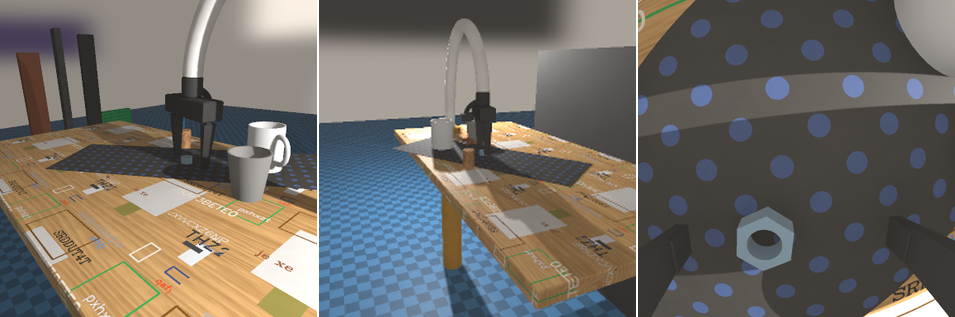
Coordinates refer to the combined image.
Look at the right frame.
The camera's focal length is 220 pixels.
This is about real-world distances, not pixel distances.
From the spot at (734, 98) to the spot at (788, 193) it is two inches.
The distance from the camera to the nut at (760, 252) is four inches.
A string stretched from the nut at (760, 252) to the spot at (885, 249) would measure three inches.
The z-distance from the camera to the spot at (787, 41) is four inches.
